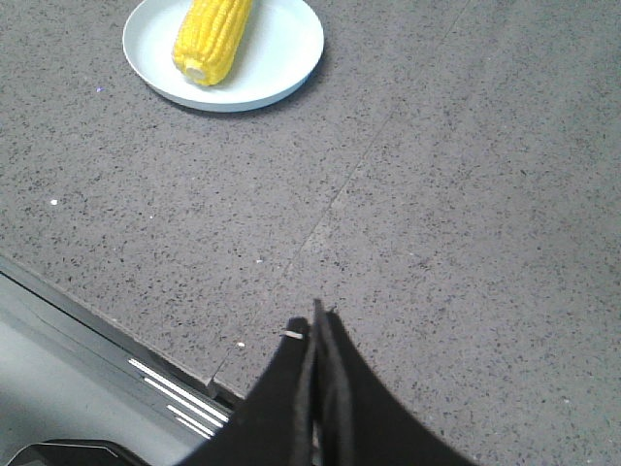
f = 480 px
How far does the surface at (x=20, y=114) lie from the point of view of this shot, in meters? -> Depth: 0.403 m.
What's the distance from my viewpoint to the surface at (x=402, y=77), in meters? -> Around 0.462 m.
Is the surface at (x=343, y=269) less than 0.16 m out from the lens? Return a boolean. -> false
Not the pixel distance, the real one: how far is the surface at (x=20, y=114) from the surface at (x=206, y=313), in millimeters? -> 244 mm or so.
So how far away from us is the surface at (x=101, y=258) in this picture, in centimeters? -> Around 33.6 cm.
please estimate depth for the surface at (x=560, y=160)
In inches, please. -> It's 16.4 in away.
